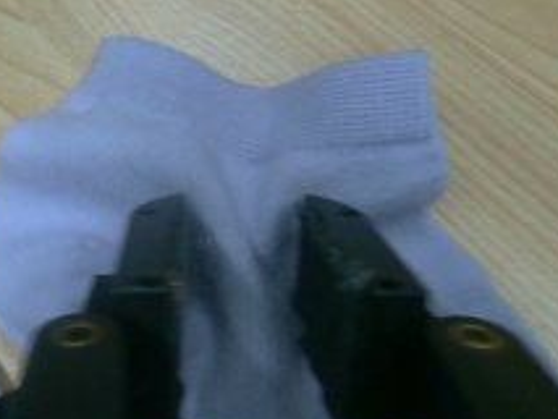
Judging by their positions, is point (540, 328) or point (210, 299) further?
point (540, 328)

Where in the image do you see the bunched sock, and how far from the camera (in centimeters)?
(221, 155), 10.1 centimeters

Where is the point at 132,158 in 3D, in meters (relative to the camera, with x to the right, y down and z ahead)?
(-0.025, -0.009, 0.094)

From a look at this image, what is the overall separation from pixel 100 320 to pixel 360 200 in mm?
51

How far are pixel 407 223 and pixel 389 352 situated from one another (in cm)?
3.5

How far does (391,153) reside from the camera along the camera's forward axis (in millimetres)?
104

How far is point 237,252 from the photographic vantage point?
9.5cm

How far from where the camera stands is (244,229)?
9.8cm

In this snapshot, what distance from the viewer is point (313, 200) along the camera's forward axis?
96 mm

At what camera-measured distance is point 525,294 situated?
12.2 cm

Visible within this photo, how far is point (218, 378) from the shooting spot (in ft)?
0.295

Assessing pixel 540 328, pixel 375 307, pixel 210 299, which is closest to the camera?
pixel 375 307

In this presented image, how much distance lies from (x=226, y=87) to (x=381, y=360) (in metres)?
0.059

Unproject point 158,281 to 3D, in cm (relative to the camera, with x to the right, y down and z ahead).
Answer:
(-1.6, 0.9, 7.2)

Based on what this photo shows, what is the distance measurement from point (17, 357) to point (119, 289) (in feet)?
0.125

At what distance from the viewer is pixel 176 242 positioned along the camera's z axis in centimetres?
8.0

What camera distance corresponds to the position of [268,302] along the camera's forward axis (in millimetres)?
94

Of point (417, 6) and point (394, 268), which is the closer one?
point (394, 268)
